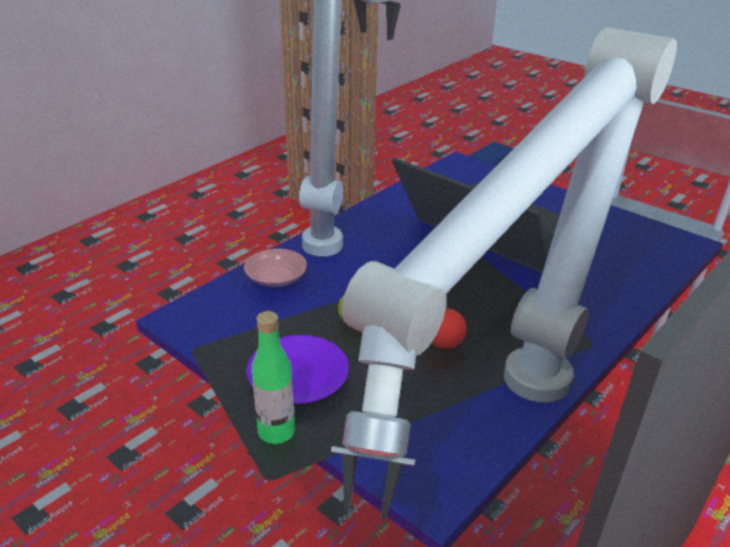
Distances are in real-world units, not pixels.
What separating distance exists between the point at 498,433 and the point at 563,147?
1.554ft

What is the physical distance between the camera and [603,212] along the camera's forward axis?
106.5cm

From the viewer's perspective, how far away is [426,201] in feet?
5.220

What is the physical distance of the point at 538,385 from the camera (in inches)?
46.36

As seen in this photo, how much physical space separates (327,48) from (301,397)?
67.2 centimetres

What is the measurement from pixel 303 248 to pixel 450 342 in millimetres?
464

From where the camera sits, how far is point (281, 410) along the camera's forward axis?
1066 mm

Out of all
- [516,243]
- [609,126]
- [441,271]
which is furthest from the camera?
[516,243]

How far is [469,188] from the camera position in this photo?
1415 millimetres

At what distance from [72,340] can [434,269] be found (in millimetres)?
2206

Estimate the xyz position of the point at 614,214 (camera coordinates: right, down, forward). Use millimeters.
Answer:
(609, -143, 1742)

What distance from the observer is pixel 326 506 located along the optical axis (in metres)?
2.048

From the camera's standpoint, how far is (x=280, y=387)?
3.413 ft

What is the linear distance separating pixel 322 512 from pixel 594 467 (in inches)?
34.15

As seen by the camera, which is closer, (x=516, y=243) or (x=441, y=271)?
(x=441, y=271)

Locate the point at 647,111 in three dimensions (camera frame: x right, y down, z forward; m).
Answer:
(0.990, -0.565, 2.513)

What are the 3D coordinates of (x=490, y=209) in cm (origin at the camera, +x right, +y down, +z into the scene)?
(15.5, -7.9, 87.4)

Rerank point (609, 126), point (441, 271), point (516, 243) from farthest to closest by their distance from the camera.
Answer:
1. point (516, 243)
2. point (609, 126)
3. point (441, 271)

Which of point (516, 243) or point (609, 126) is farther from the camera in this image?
point (516, 243)

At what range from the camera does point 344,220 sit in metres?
1.698

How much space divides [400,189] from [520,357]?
725 millimetres

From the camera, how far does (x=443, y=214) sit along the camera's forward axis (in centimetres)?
159.4
